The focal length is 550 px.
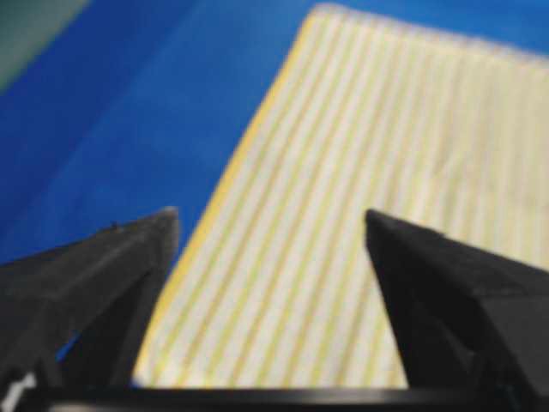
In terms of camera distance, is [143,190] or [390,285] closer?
[390,285]

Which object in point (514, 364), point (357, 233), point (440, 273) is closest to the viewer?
point (514, 364)

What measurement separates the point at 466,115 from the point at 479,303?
36.0 centimetres

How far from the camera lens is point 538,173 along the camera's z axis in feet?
1.29

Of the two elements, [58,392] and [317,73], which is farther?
[317,73]

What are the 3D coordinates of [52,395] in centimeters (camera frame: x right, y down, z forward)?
(-3.6, 3.3, 9.2)

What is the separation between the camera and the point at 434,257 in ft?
0.37

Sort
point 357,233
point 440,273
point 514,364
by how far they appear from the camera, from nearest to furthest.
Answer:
point 514,364 → point 440,273 → point 357,233

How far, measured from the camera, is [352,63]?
44.7 cm

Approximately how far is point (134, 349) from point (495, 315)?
0.275 feet

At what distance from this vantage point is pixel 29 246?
0.34 metres

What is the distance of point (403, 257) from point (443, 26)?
0.43 m

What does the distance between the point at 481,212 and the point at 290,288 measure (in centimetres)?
14.4

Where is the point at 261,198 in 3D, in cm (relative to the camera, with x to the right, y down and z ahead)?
(-0.2, -0.3, 36.5)

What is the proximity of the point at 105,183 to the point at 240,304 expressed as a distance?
127 mm

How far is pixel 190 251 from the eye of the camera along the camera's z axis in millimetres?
342

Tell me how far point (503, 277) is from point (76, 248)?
88mm

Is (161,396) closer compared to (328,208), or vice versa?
(161,396)

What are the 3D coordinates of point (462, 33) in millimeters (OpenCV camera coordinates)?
(181, -154, 496)

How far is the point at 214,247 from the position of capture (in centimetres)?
34.3

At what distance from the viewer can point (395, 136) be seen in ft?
1.30

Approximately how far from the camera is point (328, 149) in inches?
15.35

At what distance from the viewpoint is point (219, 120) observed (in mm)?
407
